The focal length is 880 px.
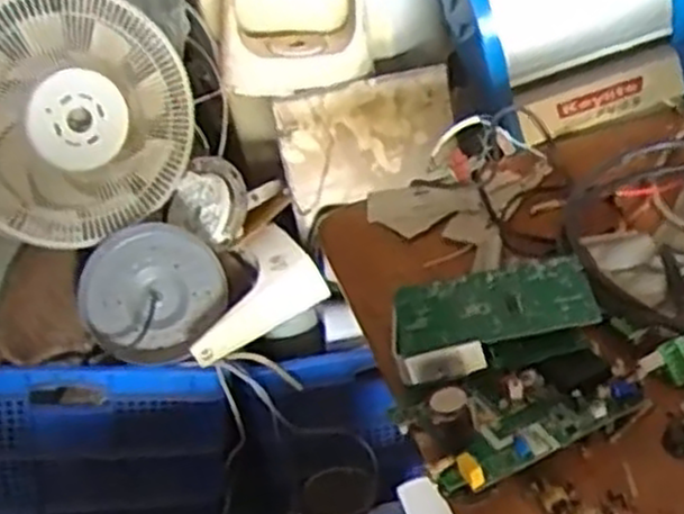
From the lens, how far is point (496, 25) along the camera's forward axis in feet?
3.766

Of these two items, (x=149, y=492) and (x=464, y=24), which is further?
(x=149, y=492)

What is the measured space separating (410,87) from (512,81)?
0.498 feet

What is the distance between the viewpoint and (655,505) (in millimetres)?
559

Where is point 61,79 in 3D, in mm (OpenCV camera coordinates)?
(-353, -224, 1129)

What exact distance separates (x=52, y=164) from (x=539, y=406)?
0.814 metres

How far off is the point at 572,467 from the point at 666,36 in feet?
2.460

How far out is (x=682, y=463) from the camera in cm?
57.9

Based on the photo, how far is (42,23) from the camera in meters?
1.158

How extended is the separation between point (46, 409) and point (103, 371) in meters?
0.114

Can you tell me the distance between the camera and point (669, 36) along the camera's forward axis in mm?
1139

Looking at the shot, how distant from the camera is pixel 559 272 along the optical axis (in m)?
0.675

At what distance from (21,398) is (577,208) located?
80.2 centimetres

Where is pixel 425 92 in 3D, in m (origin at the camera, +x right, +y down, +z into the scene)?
(0.119, -0.235, 1.264)

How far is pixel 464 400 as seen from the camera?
0.603 metres

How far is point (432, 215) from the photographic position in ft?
2.759

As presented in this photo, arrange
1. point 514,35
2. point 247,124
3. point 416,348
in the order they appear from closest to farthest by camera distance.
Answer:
1. point 416,348
2. point 514,35
3. point 247,124

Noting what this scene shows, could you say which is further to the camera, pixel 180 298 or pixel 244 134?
pixel 244 134

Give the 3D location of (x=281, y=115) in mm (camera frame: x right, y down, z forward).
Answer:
(-86, -201, 1261)

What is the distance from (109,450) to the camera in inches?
49.67

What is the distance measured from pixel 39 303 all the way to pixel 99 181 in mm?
188

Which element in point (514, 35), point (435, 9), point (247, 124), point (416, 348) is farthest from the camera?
point (247, 124)

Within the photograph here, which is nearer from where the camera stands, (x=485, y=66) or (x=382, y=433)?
(x=485, y=66)
